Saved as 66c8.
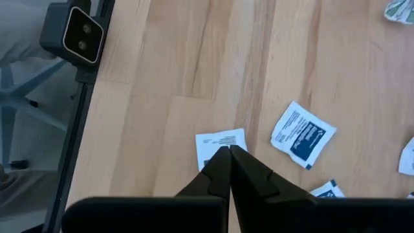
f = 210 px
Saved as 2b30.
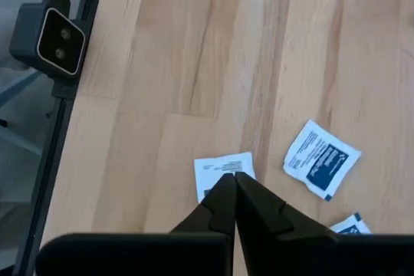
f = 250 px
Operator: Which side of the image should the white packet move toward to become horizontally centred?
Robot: Left.
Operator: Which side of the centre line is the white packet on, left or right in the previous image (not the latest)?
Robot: Right.
